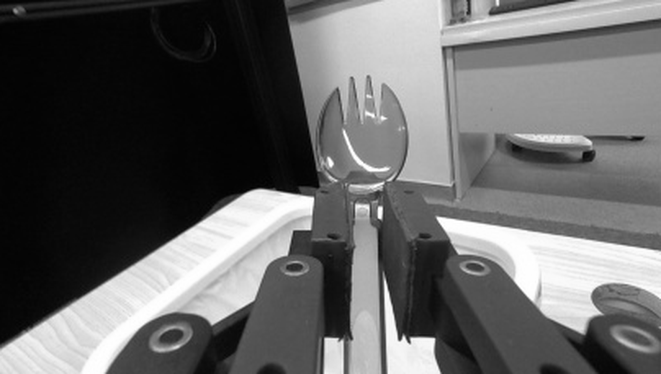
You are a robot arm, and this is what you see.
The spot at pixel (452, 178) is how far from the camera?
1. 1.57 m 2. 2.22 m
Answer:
1
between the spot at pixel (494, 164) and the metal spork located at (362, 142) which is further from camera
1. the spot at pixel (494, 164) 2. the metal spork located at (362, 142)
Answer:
1
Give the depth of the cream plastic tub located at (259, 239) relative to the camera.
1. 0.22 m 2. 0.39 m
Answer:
1
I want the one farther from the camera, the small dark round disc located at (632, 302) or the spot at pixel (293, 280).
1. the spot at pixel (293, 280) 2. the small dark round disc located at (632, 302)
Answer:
2
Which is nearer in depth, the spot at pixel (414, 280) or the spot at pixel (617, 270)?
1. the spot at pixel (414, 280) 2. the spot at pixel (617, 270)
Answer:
1
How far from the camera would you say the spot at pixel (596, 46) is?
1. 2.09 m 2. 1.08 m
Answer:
2
